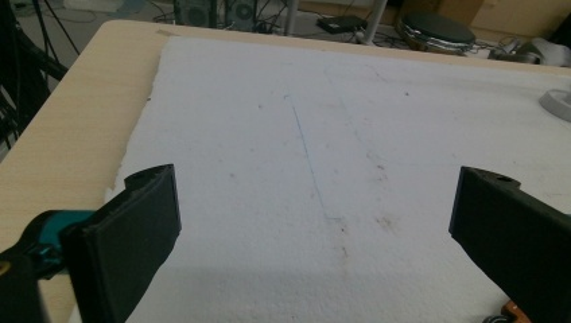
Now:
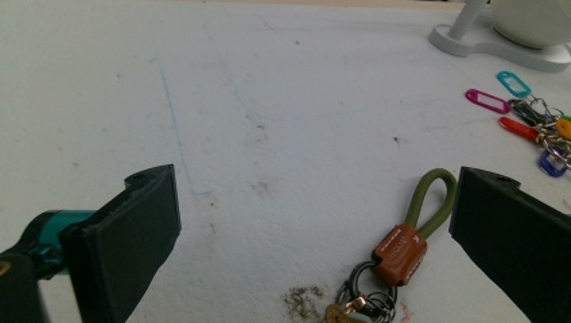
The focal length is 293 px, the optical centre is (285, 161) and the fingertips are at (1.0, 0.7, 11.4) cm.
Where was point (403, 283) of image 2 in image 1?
out of view
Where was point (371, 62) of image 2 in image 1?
[479, 120]
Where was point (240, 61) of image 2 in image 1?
[357, 105]
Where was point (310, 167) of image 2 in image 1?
[428, 212]
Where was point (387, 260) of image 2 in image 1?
[522, 320]
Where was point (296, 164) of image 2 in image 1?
[416, 207]
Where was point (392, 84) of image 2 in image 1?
[504, 143]
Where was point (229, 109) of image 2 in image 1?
[352, 147]
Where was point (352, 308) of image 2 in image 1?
out of view
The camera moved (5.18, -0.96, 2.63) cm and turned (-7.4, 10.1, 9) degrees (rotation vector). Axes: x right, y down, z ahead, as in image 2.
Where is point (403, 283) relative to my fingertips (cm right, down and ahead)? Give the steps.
In image 1: out of view, so can't triangulate
Estimated depth ≈ 15.6 cm
Right of the camera = (x - centre x) · depth / focal length = (403 - 285) · 15.6 / 293 = 6.3 cm
Down from the camera = (y - centre y) · depth / focal length = (283 - 161) · 15.6 / 293 = 6.5 cm
Offset = (right, down, depth) - fingertips = (6.3, 6.5, 15.6) - (1.0, 0.7, 11.4) = (5.3, 5.8, 4.2) cm
If I closed now, would that point be between the fingertips? no
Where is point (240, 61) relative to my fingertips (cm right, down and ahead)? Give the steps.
In image 1: (357, 105)
Lens distortion: small
Corrected for the turn = (357, 105) rotated by (7.4, -10.1, -9) degrees = (293, 60)
Shift in x = 293 - 240 = 53 px
Pixels from centre = 293 - 285 = 8 px
Depth = (focal length · move right - pixels from centre · move ahead) / shift = (293 · 5.18 - 8 · 2.63) / 53 = (1517.74 - 21.04) / 53 = 1496.7 / 53 = 28.2 cm
Right of the camera = (x - centre x) · depth / focal length = (240 - 285) · 28.2 / 293 = -4.3 cm
Down from the camera = (y - centre y) · depth / focal length = (61 - 161) · 28.2 / 293 = -9.6 cm
Offset = (right, down, depth) - fingertips = (-4.3, -9.6, 28.2) - (1.0, 0.7, 11.4) = (-5.3, -10.3, 16.8) cm
If I closed now, would that point be between the fingertips? no
